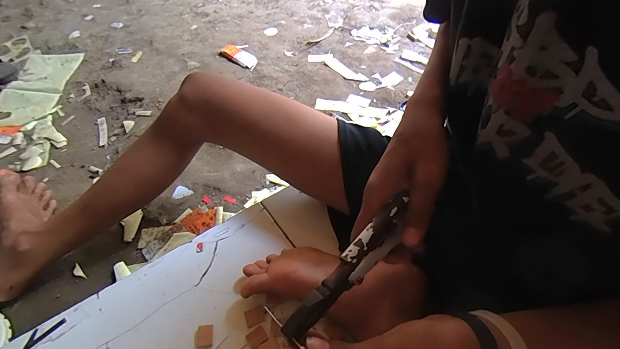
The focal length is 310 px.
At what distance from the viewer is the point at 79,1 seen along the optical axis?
125.4cm

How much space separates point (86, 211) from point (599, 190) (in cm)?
63.9

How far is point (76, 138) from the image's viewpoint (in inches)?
33.13

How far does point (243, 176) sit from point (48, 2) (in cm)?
127.8

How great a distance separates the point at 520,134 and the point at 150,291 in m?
0.476

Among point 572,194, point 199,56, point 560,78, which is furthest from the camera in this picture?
point 199,56

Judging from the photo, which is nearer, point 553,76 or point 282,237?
point 553,76

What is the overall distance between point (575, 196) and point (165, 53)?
1103 millimetres

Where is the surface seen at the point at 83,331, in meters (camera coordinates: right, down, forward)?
(-0.295, 0.204, 0.398)

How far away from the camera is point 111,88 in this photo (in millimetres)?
903

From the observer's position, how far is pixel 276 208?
1.748ft

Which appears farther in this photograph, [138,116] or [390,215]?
[138,116]

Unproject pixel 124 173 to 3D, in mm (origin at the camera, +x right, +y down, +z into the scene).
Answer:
(-305, -1, 506)

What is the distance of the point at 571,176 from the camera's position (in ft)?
0.752

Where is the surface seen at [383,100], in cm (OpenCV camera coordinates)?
(20.4, -20.6, 85.4)

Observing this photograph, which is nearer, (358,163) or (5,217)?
(358,163)

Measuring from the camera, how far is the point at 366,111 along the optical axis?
829 mm

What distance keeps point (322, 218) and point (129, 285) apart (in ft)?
1.009

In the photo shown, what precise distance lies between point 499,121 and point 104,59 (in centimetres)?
117.3

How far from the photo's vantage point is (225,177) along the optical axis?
0.673 meters

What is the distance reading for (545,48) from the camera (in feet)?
0.660

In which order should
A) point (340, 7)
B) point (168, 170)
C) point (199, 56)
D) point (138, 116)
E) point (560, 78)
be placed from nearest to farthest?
point (560, 78)
point (168, 170)
point (138, 116)
point (199, 56)
point (340, 7)

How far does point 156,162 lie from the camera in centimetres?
52.1
